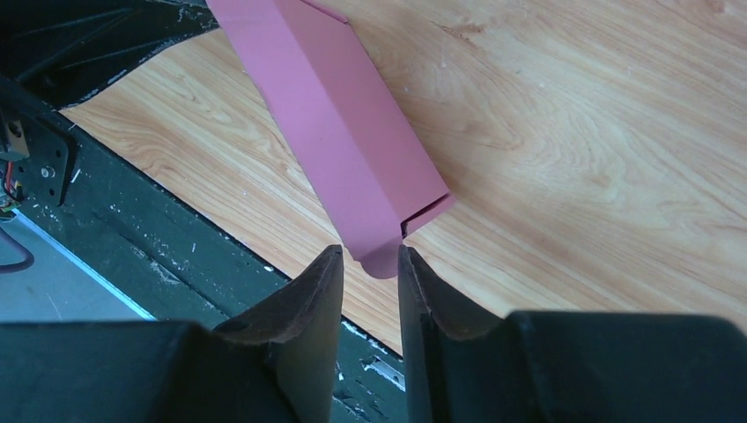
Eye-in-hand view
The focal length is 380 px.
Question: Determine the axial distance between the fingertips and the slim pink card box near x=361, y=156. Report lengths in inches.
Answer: ~1.1 inches

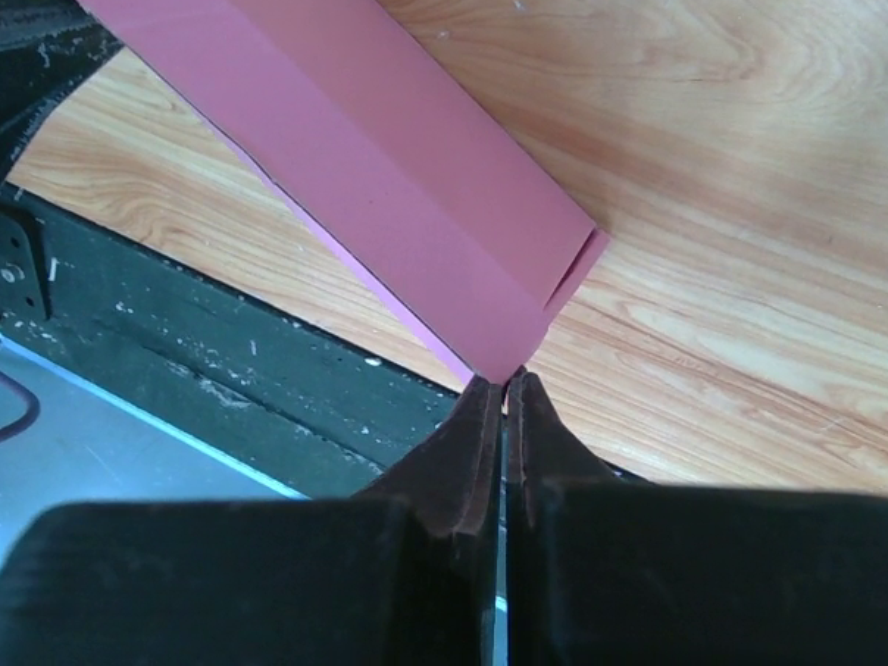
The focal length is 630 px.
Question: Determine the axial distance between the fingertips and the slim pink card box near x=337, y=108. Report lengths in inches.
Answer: ~1.9 inches

